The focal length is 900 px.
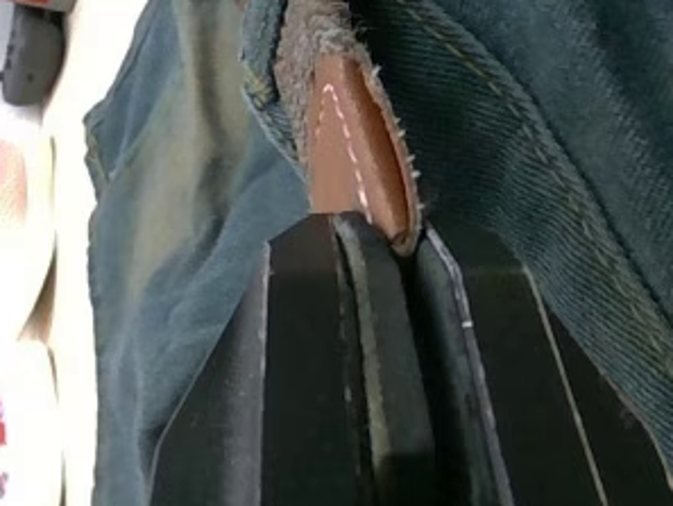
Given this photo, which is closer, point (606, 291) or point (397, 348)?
point (397, 348)

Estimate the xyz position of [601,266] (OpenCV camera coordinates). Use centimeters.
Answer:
(3.6, 0.2, 12.0)

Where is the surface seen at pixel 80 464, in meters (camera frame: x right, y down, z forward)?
(-0.139, 0.113, 0.489)

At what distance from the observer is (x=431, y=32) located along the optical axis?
131 mm

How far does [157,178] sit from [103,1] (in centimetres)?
22.9

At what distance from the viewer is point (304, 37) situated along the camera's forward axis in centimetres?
11.8

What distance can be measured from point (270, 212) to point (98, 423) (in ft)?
0.687

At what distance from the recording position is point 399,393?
0.068 m

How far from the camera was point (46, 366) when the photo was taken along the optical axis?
57.1 cm

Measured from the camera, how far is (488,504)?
0.062 meters

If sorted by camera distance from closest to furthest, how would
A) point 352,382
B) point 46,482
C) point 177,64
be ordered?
1. point 352,382
2. point 177,64
3. point 46,482

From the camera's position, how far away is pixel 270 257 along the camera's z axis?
0.250 ft

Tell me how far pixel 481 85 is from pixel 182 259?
0.721 ft

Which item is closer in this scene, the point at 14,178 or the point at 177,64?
the point at 177,64

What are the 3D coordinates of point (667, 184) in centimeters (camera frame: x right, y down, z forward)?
(4.3, -0.9, 11.4)

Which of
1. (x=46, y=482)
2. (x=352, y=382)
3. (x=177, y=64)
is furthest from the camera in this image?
(x=46, y=482)

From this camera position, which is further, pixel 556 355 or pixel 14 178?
pixel 14 178

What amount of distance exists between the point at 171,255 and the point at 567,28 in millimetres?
246

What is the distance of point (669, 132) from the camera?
0.115m

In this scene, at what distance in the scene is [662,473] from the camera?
63mm

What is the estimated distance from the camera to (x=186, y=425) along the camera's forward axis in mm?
65
